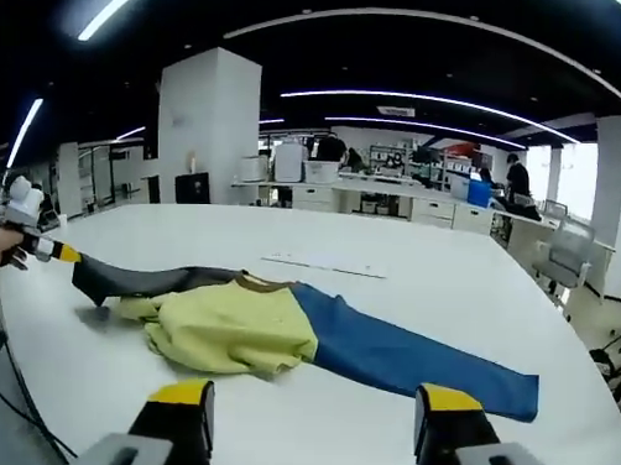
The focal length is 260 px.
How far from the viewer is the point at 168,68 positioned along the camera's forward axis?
8.379ft

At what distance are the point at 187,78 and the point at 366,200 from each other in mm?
3638

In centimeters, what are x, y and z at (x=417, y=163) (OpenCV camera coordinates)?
(241.2, -161.7, 546.9)

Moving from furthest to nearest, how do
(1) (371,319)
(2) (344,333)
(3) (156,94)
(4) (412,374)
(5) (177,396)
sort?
(3) (156,94)
(1) (371,319)
(2) (344,333)
(4) (412,374)
(5) (177,396)

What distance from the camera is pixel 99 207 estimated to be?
193.87 inches

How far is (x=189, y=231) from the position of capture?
2.781 feet

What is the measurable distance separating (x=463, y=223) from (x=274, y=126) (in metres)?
5.483

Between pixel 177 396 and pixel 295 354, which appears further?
pixel 295 354

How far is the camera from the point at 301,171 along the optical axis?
2.561 m

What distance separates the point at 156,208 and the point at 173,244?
85.8 centimetres

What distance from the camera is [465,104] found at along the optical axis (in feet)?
13.096

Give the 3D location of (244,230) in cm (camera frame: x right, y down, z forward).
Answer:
(-22.4, -0.9, 86.8)

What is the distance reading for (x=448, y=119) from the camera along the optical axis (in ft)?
17.910

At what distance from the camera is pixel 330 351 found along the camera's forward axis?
0.290 meters

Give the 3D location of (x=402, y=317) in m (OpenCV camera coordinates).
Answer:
(0.150, 0.134, 0.388)

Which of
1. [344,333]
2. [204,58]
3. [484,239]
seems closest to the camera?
[344,333]

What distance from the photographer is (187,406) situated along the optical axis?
7.1 cm

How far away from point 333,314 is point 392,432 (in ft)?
0.679

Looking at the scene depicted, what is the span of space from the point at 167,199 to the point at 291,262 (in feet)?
9.940

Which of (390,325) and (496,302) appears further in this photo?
(496,302)

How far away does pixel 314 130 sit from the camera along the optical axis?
244.55 inches

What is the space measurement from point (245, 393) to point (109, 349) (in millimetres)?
224

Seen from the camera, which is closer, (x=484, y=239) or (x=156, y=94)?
(x=484, y=239)
